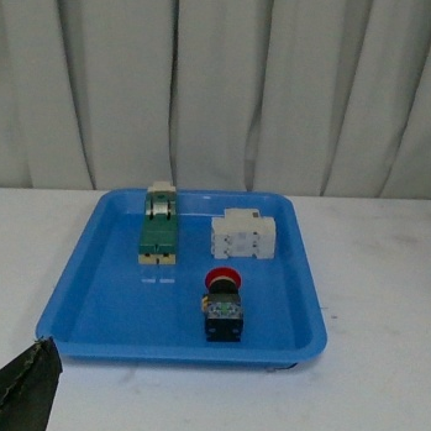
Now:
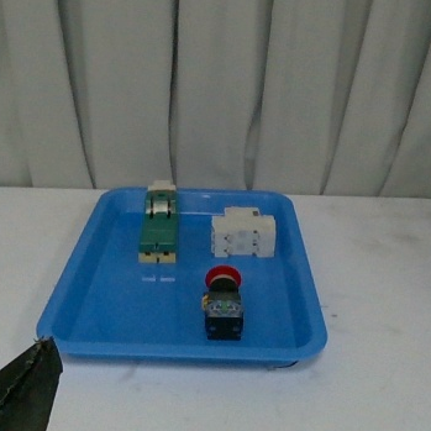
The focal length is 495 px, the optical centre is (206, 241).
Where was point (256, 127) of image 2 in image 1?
[256, 129]
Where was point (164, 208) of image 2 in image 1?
[164, 209]
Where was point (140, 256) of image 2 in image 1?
[139, 257]
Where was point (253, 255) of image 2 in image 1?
[253, 256]
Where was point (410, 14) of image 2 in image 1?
[410, 15]
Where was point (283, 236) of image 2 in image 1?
[283, 237]
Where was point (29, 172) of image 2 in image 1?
[29, 173]
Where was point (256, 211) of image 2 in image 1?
[256, 213]
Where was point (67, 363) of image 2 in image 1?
[66, 365]
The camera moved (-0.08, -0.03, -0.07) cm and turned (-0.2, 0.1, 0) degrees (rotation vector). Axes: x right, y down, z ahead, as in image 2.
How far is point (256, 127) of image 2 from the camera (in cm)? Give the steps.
Same point in image 1: (256, 129)
Lens distortion: small
With the camera's turn undone = (256, 129) rotated by (0.2, -0.1, 0) degrees = (255, 127)
Disparity in x = 255 - 256 = -1 px, too small to triangulate
Depth ≈ 70.9 cm
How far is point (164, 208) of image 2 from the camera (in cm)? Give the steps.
Same point in image 1: (164, 209)
Lens distortion: small
With the camera's turn undone = (164, 209) rotated by (0.2, -0.1, 0) degrees = (163, 207)
Disparity in x = 163 - 164 = -1 px, too small to triangulate
Depth ≈ 63.3 cm
